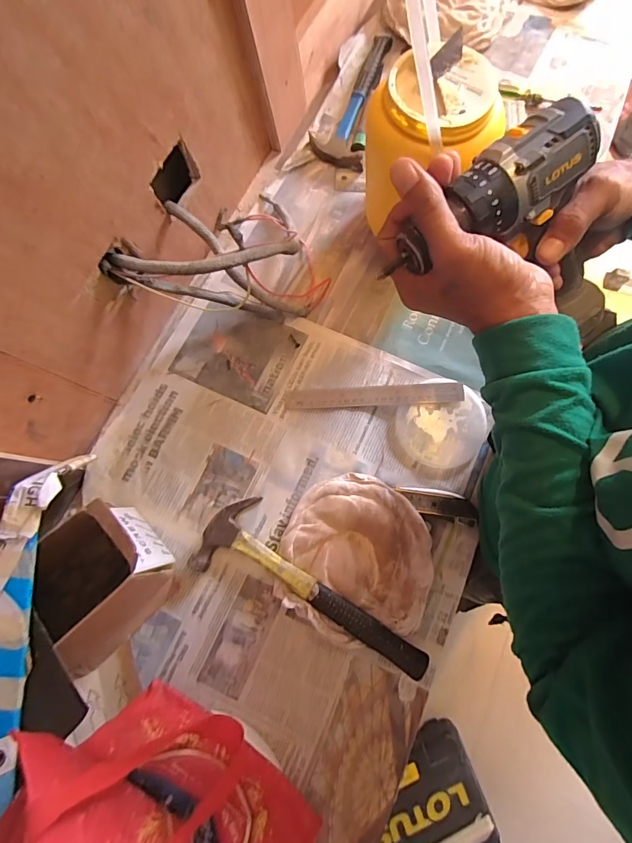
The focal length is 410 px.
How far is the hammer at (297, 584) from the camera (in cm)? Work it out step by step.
Edge pixels: (201, 542), (429, 657)
True span across the view ~ 30.5 cm
Apparent span = sqrt((429 - 201)**2 + (657 - 542)**2) = 255 px
Distance = focal length * true span / apparent span = 410 * 30.5 / 255 = 49.0 cm
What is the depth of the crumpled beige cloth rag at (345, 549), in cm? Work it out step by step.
Edge pixels: (344, 474), (344, 646)
True span across the view ~ 20.8 cm
Apparent span = 646 - 474 = 172 px
Distance = focal length * true span / apparent span = 410 * 20.8 / 172 = 49.6 cm
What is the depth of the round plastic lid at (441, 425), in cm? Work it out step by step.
Edge pixels: (398, 447), (487, 416)
True span across the view ~ 12.5 cm
Apparent span = sqrt((487 - 398)**2 + (447 - 416)**2) = 94 px
Distance = focal length * true span / apparent span = 410 * 12.5 / 94 = 54.5 cm
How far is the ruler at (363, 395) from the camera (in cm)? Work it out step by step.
Edge pixels: (284, 399), (464, 390)
True span across the view ~ 24.7 cm
Apparent span = sqrt((464 - 284)**2 + (399 - 390)**2) = 180 px
Distance = focal length * true span / apparent span = 410 * 24.7 / 180 = 56.3 cm
